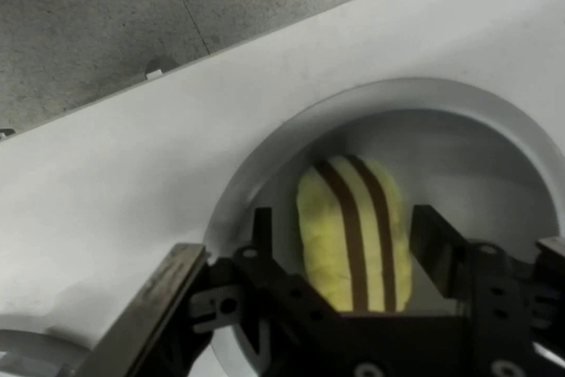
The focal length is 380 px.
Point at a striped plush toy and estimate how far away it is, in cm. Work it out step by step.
Position in the image: (354, 235)
Opposite edges: (302, 243), (404, 228)
Size in the image = √((404 − 302)² + (243 − 228)²) = 103 px
True size ≈ 4.2 cm
Depth = focal length × true size ÷ size in the image = 380 × 4.2 ÷ 103 = 15.5 cm
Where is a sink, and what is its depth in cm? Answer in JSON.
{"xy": [414, 94], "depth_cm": 14.7}
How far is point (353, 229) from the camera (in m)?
0.149
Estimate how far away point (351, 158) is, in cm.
15.6
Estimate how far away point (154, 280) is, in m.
0.107
